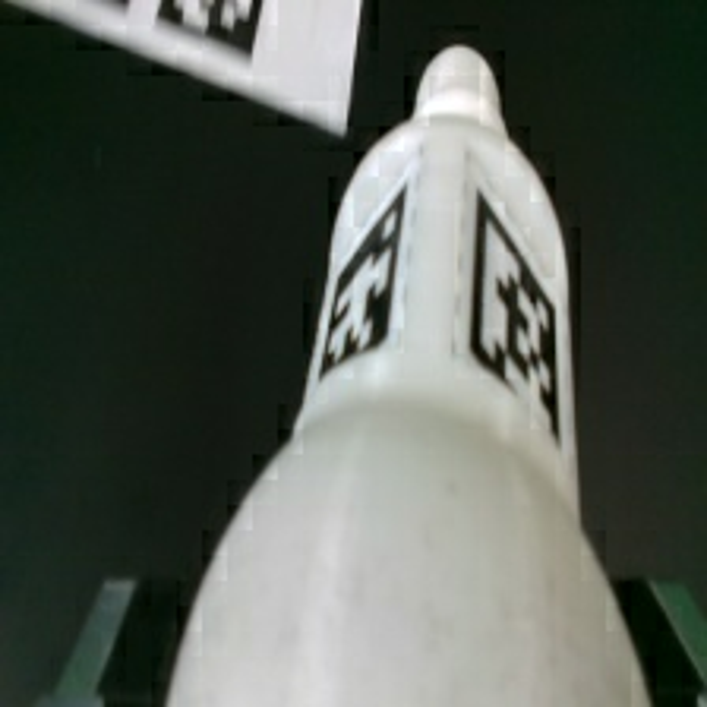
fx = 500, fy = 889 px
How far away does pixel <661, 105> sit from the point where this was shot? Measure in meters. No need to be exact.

0.30 meters

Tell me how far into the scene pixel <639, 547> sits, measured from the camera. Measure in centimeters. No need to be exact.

21 centimeters

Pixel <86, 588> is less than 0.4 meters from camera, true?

Yes

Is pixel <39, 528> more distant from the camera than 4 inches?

Yes

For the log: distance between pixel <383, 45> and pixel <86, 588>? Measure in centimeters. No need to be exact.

20 centimeters

